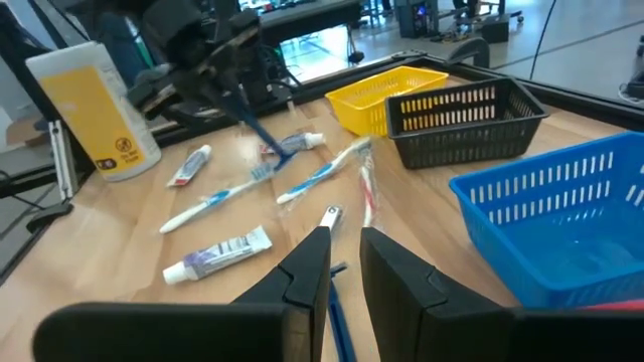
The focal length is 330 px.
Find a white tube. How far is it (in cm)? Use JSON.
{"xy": [211, 259], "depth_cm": 30.1}
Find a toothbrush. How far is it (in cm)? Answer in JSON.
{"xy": [327, 170], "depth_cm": 41.0}
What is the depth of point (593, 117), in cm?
38.3
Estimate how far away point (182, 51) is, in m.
0.354
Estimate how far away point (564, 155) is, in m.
0.245
